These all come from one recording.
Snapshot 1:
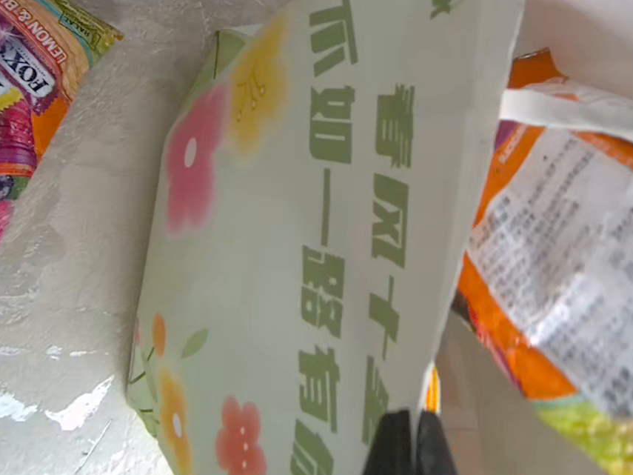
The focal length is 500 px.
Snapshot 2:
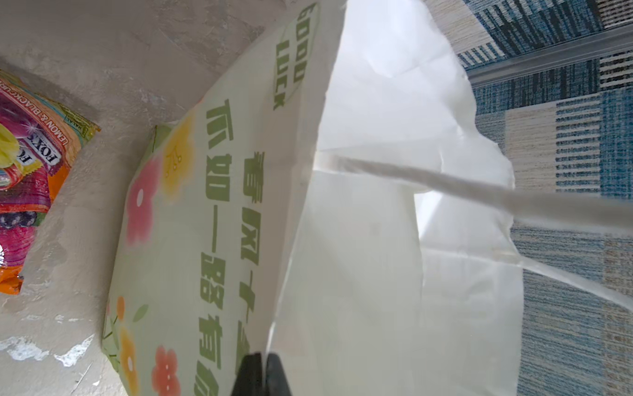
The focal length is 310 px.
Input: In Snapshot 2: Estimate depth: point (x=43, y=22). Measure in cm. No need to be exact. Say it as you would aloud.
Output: twenty-two centimetres
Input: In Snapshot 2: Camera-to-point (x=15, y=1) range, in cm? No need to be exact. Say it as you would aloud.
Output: twenty-one centimetres
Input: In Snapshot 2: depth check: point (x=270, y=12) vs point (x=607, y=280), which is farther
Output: point (x=607, y=280)
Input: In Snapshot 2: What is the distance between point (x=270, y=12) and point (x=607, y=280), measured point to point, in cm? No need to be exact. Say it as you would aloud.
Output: seventy-two centimetres
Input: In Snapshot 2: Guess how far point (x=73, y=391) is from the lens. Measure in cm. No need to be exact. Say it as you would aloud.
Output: twenty-four centimetres
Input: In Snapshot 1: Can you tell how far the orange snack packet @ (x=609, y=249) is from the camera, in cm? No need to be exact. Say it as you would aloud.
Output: eleven centimetres
